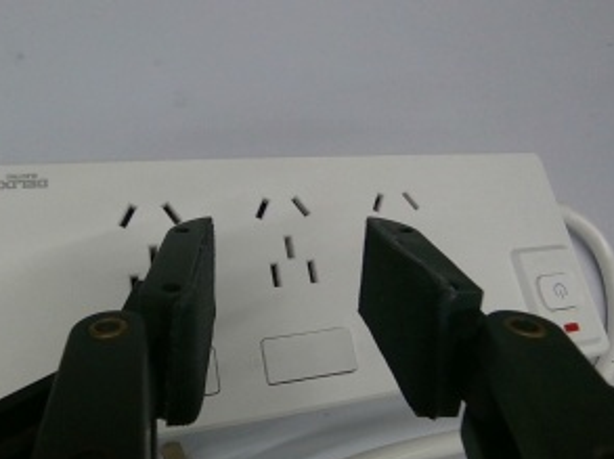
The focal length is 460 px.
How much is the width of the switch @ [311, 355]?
13 millimeters, roughly.
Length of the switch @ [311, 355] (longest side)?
Probably 29 millimeters.
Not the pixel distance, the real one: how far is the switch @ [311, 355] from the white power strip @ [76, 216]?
About 82 millimeters apart.
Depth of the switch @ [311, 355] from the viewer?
The depth is 139 millimeters.
